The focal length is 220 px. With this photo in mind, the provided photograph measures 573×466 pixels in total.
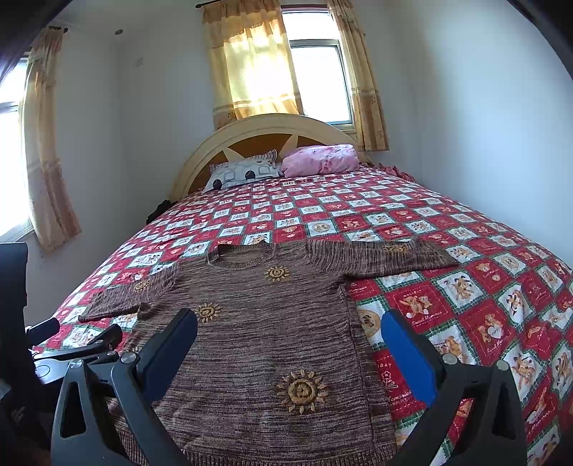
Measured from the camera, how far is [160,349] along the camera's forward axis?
0.071 meters

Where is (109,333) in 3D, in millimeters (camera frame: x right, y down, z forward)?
(-153, 74, 131)

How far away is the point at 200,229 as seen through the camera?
31.37 inches

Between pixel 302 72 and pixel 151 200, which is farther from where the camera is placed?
pixel 151 200

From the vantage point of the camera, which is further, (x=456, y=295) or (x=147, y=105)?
(x=147, y=105)

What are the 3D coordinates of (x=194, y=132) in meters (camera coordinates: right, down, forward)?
(-0.866, -1.058, 1.699)

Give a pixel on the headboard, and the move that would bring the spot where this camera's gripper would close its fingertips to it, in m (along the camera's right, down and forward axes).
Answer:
(272,133), offset (-0.134, -1.007, 1.573)

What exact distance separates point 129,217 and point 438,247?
233.3cm

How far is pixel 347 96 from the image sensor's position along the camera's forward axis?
5.475 ft

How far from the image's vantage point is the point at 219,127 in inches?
65.90

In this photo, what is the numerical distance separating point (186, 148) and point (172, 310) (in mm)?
1869

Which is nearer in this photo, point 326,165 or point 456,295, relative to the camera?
point 456,295

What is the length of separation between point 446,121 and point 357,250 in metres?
1.827

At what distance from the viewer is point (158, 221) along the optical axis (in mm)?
1111

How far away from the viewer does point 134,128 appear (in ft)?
5.178

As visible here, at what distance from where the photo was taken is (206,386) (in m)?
0.227

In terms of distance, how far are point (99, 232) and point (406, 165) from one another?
9.402 feet

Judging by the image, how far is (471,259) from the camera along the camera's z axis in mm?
346
